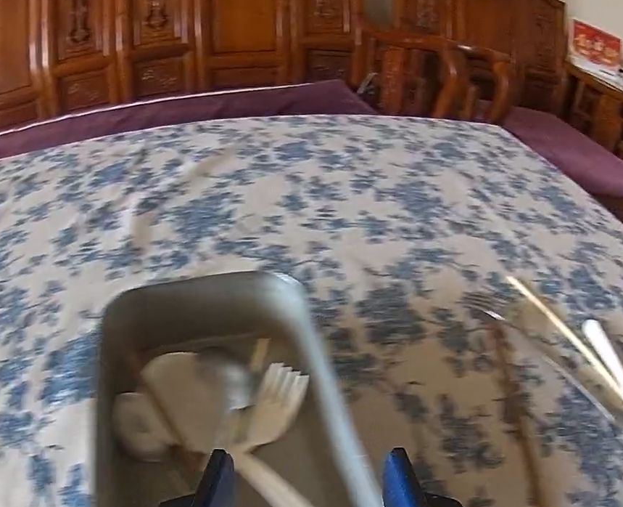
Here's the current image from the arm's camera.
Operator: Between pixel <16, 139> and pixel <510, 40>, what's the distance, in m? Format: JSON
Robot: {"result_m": 1.55}
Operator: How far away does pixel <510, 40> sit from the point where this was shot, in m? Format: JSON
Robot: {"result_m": 1.34}
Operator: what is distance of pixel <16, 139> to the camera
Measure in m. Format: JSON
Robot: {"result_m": 0.97}
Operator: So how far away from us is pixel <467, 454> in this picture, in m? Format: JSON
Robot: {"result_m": 0.24}
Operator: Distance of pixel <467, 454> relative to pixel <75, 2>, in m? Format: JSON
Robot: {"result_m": 1.38}
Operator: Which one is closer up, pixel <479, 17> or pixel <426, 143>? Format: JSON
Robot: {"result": "pixel <426, 143>"}
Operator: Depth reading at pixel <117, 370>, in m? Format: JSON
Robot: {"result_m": 0.24}
